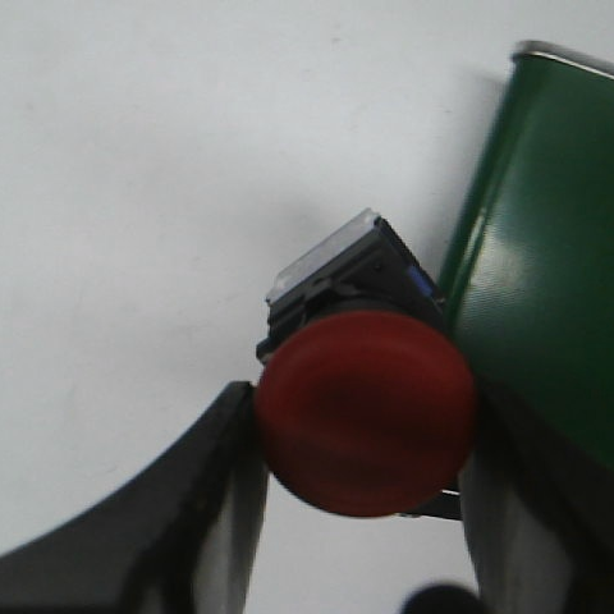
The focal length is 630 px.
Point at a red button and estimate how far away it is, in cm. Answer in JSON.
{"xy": [367, 397], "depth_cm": 10.6}
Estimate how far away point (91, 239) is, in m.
0.298
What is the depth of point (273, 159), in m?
0.297
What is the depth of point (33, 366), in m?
0.303
